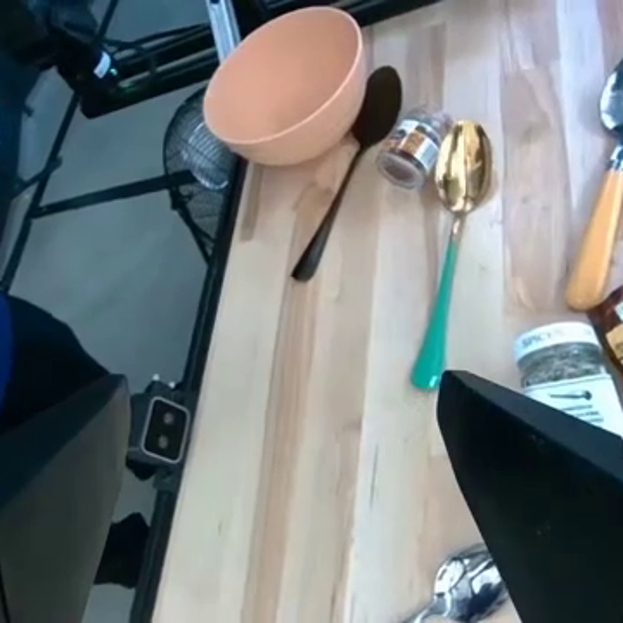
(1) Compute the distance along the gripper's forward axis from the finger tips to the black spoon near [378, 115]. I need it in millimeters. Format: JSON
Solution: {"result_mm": 417}
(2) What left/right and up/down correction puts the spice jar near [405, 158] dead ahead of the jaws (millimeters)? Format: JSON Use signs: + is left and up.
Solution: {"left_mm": -110, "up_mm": 12}
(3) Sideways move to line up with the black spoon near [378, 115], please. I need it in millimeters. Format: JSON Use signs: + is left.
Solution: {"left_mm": -105}
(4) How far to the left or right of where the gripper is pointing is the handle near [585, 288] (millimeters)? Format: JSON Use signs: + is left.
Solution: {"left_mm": -198}
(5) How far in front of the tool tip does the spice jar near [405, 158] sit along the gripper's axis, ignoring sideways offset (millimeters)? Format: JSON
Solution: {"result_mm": 336}
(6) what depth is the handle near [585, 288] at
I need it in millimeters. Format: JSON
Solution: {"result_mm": 341}
